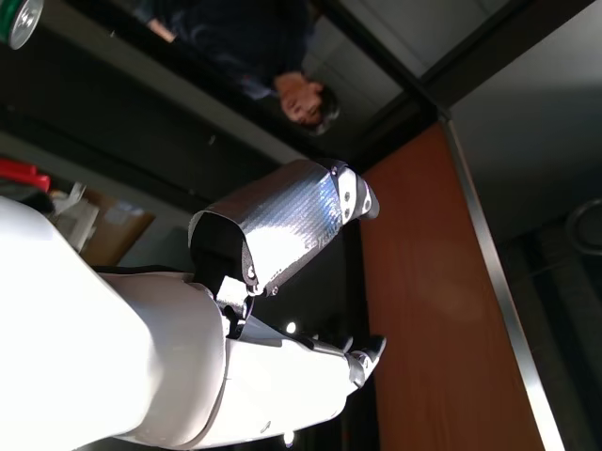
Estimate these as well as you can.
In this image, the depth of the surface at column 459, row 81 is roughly two hundred fifteen centimetres.
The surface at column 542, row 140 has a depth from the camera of two hundred thirty-four centimetres.
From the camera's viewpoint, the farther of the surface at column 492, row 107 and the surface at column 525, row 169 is the surface at column 525, row 169.
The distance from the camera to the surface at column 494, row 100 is two hundred eleven centimetres.
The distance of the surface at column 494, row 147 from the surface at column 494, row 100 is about thirty-six centimetres.
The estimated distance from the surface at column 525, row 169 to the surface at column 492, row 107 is sixty-four centimetres.
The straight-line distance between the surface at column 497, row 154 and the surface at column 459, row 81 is fifty-nine centimetres.
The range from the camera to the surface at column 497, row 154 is two hundred forty-two centimetres.
